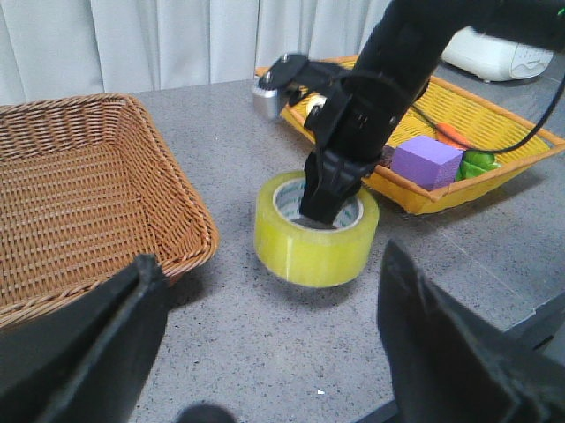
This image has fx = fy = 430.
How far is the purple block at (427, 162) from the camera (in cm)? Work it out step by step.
Real size ≈ 7.9 cm
Opposite edges: (395, 149), (455, 174)
Size in the image = √((455 − 395)² + (174 − 149)²) = 65 px
Depth = focal length × real size / size in the image = 430 × 7.9 / 65 = 52.3 cm
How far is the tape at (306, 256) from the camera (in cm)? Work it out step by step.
Real size ≈ 10.3 cm
Opposite edges: (256, 216), (370, 247)
Size in the image = √((370 − 256)² + (247 − 216)²) = 118 px
Depth = focal length × real size / size in the image = 430 × 10.3 / 118 = 37.5 cm
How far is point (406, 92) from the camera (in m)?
0.327
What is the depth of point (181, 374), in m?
0.346
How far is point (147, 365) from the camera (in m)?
0.097
